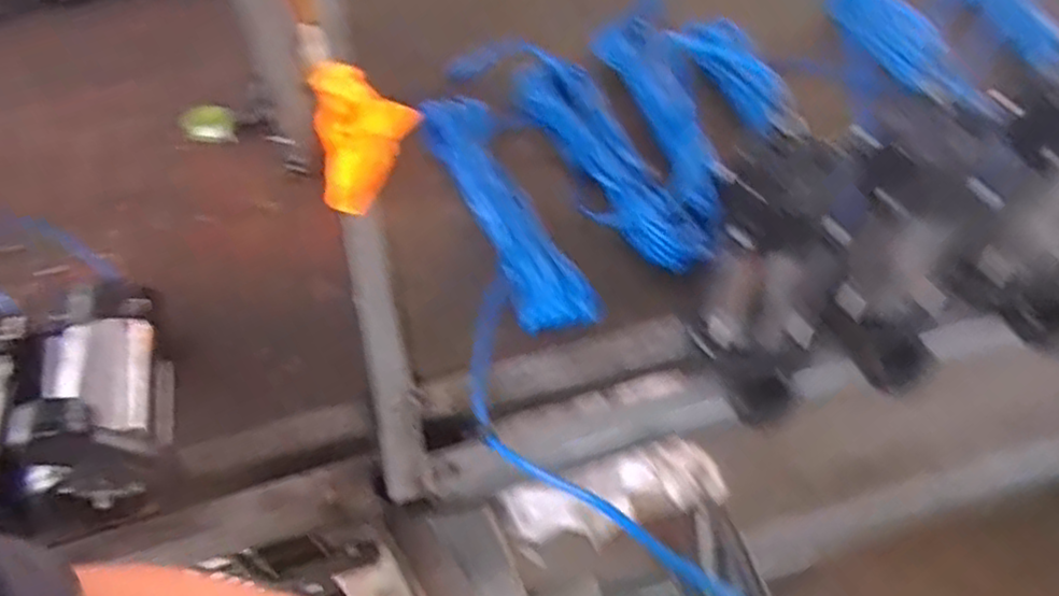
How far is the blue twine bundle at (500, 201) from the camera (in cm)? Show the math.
Edge pixels: (449, 98), (569, 326)
True size ≈ 29.3 cm
Size in pixels = √((569 − 449)² + (326 − 98)²) = 258 px
Focal length ≈ 750 px
Distance from the camera = focal length × true size / size in pixels = 750 × 29.3 / 258 = 85.2 cm
